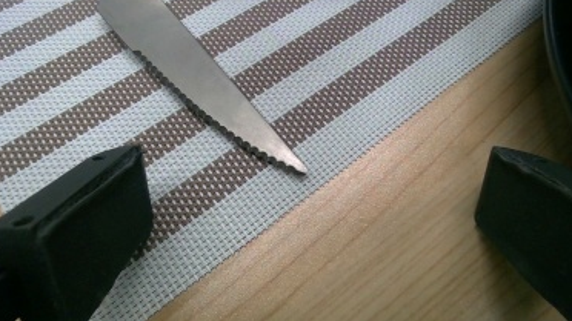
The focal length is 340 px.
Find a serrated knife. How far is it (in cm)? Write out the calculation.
Location: (197, 77)
Opposite edges: (179, 96), (216, 63)
Size in the image = sqrt((216 - 179)^2 + (96 - 63)^2) = 50 px
True size ≈ 1.7 cm
Depth = focal length * true size / size in the image = 340 * 1.7 / 50 = 11.6 cm
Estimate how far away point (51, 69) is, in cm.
11.5
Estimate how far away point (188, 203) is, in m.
0.097
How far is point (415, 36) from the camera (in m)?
0.122
